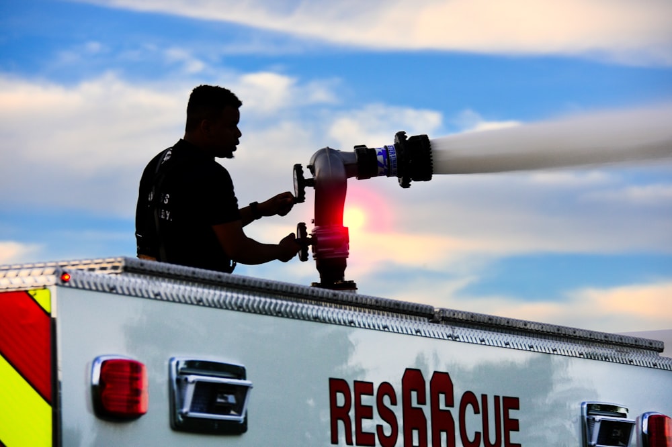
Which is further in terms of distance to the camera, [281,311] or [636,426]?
[636,426]

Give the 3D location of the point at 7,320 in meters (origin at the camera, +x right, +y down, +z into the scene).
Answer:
(-1.05, 0.31, 7.18)

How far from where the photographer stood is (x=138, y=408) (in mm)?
7203

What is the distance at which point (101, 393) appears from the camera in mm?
7055

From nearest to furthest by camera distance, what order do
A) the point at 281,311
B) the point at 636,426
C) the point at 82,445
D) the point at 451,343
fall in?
the point at 82,445 < the point at 281,311 < the point at 451,343 < the point at 636,426

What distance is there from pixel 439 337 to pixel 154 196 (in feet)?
6.43

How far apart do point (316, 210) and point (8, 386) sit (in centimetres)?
742

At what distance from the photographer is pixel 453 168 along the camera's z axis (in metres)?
16.7

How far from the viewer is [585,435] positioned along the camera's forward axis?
1127 cm

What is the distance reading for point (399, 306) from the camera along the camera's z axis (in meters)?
9.80

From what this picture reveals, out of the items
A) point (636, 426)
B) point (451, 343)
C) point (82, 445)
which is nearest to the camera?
point (82, 445)

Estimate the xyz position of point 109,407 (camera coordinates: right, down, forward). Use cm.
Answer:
(-71, 58, 707)

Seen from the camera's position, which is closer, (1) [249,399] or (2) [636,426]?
(1) [249,399]

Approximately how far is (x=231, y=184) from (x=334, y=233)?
120 inches

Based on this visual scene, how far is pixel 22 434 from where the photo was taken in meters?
6.94

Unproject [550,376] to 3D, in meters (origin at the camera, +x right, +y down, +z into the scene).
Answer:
(1.05, 0.75, 11.03)

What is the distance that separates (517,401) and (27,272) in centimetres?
388

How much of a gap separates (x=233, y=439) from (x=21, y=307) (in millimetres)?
1113

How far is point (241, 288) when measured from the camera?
27.4 feet

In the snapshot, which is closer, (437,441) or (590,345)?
(437,441)

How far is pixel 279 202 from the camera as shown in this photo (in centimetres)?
1390

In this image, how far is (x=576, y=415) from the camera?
11234 mm

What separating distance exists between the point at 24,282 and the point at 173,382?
67cm
